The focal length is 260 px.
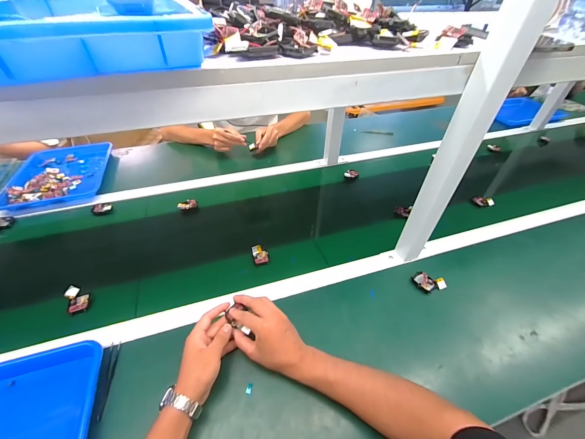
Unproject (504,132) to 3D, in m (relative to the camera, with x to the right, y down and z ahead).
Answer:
(0.909, -0.373, 1.132)

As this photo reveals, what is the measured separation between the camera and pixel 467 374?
0.449 meters

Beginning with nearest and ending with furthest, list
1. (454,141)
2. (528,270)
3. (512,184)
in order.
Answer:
(454,141) → (528,270) → (512,184)

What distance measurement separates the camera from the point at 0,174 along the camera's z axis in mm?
804

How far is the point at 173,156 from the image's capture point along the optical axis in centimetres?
95.4

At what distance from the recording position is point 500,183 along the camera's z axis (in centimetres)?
120.4

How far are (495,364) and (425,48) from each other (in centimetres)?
50.6

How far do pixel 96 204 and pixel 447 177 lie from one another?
0.838 meters

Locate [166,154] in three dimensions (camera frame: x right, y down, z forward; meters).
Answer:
(-0.455, -0.236, 0.952)

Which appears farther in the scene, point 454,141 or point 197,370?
point 454,141

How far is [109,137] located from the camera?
201.8 centimetres

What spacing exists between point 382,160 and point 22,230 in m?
1.061

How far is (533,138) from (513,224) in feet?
1.115

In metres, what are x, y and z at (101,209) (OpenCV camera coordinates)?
(-0.507, -0.027, 0.699)

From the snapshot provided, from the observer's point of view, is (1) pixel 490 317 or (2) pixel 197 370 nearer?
(2) pixel 197 370

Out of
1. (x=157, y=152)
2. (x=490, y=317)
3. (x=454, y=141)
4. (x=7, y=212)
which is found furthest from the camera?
(x=157, y=152)

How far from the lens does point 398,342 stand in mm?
477

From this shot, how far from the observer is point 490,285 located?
22.77 inches

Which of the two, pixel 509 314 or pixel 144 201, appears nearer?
pixel 509 314

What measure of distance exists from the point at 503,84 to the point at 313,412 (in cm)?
53.7

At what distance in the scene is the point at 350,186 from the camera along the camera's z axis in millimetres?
874

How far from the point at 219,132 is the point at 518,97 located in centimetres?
143.2

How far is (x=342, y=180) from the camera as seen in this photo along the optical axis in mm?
908
